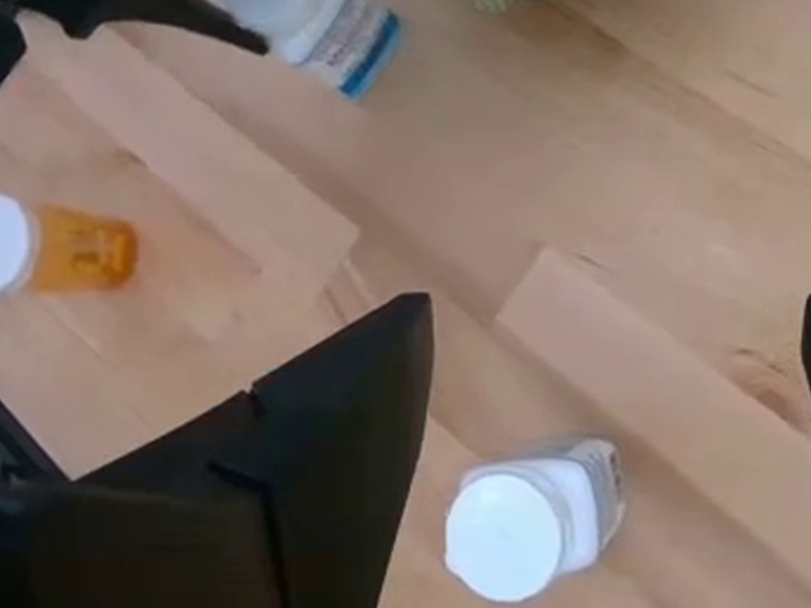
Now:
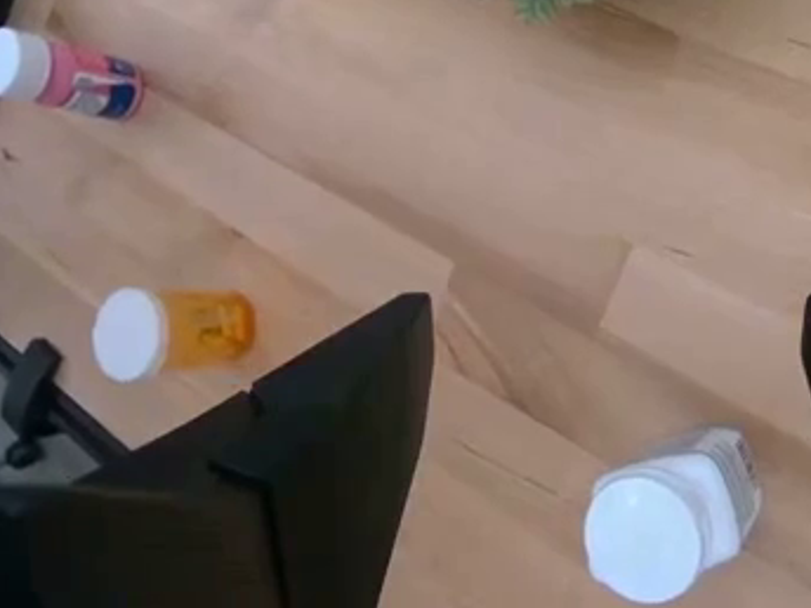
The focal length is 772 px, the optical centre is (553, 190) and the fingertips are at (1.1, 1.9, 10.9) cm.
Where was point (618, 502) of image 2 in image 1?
[485, 497]
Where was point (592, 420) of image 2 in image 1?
[473, 412]
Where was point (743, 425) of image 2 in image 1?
[619, 439]
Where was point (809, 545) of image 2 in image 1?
[659, 563]
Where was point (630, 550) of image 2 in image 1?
[490, 545]
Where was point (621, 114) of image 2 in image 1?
[556, 115]
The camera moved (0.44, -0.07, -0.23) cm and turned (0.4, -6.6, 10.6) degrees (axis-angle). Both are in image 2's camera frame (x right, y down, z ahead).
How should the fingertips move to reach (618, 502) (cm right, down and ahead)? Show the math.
In image 1: (485, 497)
Lens distortion: small
Without the rotation = (485, 497) rotated by (-0.4, 6.6, -10.6) degrees = (632, 503)
Parallax in x = 632 - 618 = 14 px
Pixels from centre = 632 - 553 = 79 px
Depth = (focal length · move right - pixels from centre · move ahead) / parallax = (772 · 0.44 - 79 · (-0.23)) / 14 = (339.68 - (-18.17)) / 14 = 357.85 / 14 = 25.6 cm
Right of the camera = (x - centre x) · depth / focal length = (618 - 553) · 25.6 / 772 = 2.2 cm
Down from the camera = (y - centre y) · depth / focal length = (502 - 190) · 25.6 / 772 = 10.3 cm
From the fingertips = (right, down, depth) - fingertips = (2.2, 10.3, 25.6) - (1.1, 1.9, 10.9) = (1.1, 8.4, 14.7) cm
Between the fingers? no
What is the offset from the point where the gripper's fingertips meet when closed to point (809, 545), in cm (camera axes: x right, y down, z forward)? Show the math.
In image 1: (659, 563)
Lens distortion: small
Without the rotation = (659, 563) rotated by (-0.4, 6.6, -10.6) degrees = (822, 545)
Parallax in x = 822 - 809 = 13 px
Pixels from centre = 822 - 553 = 269 px
Depth = (focal length · move right - pixels from centre · move ahead) / parallax = (772 · 0.44 - 269 · (-0.23)) / 13 = (339.68 - (-61.87)) / 13 = 401.55 / 13 = 30.9 cm
Right of the camera ≈ 10.4 cm
Down from the camera ≈ 14.3 cm
From the fingertips = (right, down, depth) - fingertips = (10.4, 14.3, 30.9) - (1.1, 1.9, 10.9) = (9.3, 12.4, 20.0) cm
Between the fingers? no
